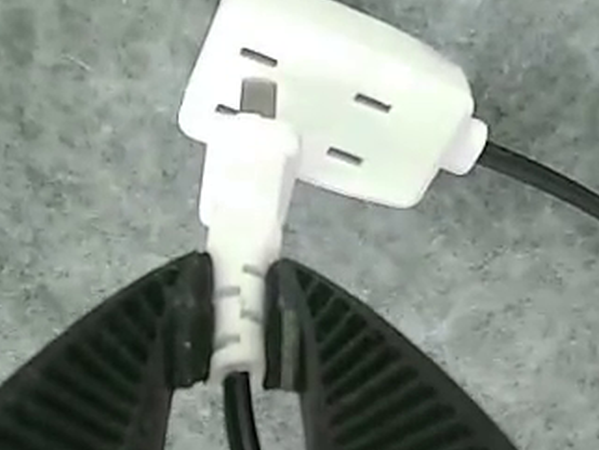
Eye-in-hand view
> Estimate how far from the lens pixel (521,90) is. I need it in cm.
I'd estimate 16.6 centimetres.
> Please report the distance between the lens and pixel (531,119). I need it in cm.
Estimated at 17.0 centimetres.
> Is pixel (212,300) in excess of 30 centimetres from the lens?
no
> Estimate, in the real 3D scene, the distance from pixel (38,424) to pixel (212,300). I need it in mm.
~43 millimetres
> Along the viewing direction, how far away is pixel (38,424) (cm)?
Roughly 9.5 centimetres from the viewpoint.
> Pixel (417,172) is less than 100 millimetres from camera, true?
no
